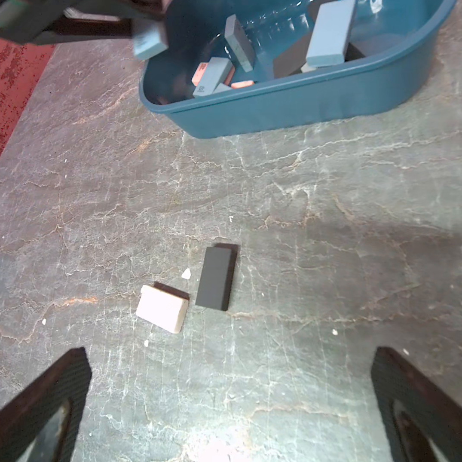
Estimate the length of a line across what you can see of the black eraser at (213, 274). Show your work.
Real size ≈ 2.7 cm
Edges: (201, 272), (233, 278)
Size in pixels = sqrt((233 - 201)^2 + (278 - 272)^2) = 33 px
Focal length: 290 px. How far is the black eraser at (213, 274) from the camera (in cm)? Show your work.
Distance from the camera = focal length * real size / size in pixels = 290 * 2.7 / 33 = 23.7 cm
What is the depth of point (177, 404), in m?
0.215
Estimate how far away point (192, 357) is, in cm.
22.2
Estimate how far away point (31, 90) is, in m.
0.648
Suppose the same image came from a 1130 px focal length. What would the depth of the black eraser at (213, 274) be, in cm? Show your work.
Distance from the camera = focal length * real size / size in pixels = 1130 * 2.7 / 33 = 92.5 cm
